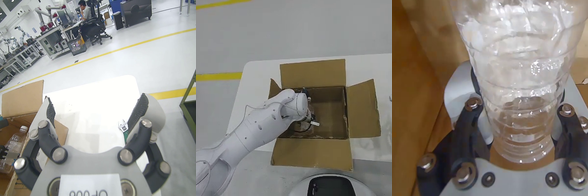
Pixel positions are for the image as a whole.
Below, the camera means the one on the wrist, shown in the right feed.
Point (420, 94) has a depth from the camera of 7.3 inches.
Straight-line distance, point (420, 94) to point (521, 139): 5.0 inches.
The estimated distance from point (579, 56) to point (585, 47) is 0.6 inches.
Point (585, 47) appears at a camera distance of 6.8 inches.
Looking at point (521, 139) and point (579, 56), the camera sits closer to point (521, 139).
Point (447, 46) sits 7.4 inches from the camera.
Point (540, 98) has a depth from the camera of 3.3 inches.
